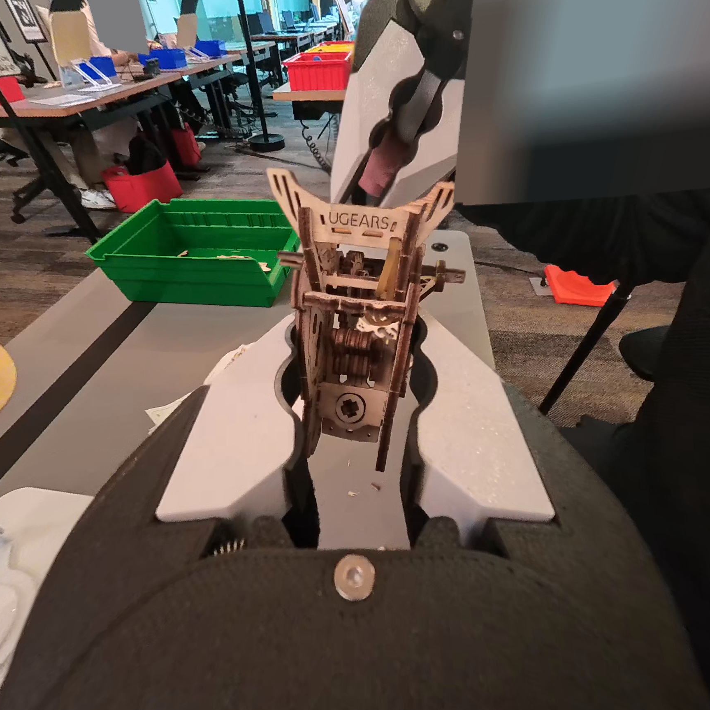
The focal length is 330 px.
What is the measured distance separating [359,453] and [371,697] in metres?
0.352

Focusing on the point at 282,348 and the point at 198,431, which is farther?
the point at 282,348

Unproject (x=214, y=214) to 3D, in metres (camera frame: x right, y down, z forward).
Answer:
(-0.282, -0.283, 0.657)

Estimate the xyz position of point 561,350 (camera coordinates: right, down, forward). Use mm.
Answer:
(871, -23, 1392)

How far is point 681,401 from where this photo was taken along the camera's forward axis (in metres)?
0.249

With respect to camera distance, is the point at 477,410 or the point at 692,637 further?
the point at 692,637

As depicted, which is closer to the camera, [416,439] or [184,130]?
[416,439]

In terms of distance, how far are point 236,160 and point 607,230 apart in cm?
374.4

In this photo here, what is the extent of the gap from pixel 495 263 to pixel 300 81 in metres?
1.317

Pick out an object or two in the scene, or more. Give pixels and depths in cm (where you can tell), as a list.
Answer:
- wooden model [357, 315]
- grey table [141, 349]: 51.3 cm

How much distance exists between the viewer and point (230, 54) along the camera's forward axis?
3.160m

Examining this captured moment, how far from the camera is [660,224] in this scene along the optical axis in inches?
11.53

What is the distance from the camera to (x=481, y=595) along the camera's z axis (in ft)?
0.158

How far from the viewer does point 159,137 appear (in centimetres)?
285.6

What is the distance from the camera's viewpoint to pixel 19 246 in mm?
2186

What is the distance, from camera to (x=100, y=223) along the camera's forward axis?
92.58 inches

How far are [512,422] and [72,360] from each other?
2.054 feet

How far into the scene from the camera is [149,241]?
637 mm
